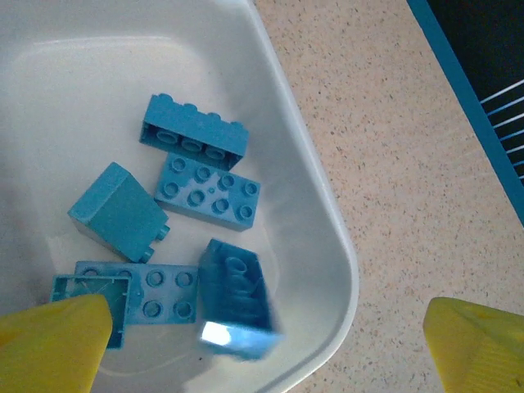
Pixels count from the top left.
Query: Approach-axis distance from fingertips to the long blue brick located at (205, 192), please. Report lengths in cm. Format: JSON
Result: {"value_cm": 10.6}
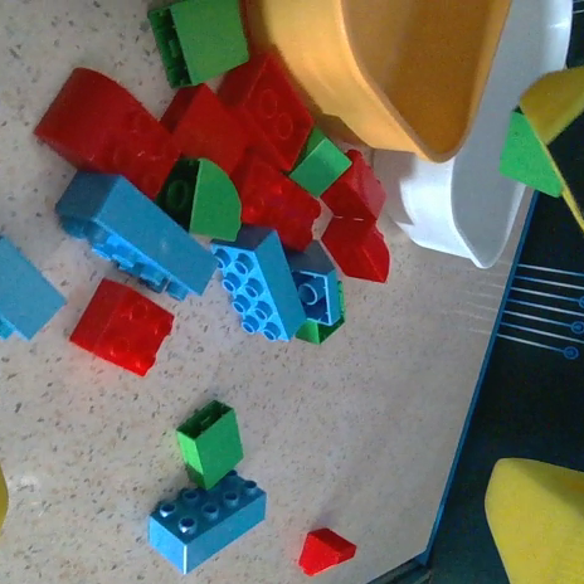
Query: Approach-axis distance from fingertips to the blue brick located at (191, 527), please. Report lengths in cm. Format: JSON
Result: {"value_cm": 10.4}
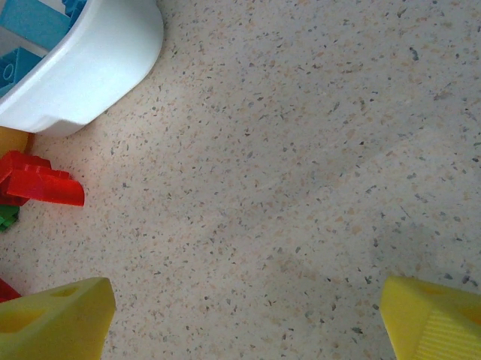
Query: Approach-axis distance from fingertips to the red lego located at (28, 178), please. Report lengths in cm. Format: JSON
Result: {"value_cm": 12.1}
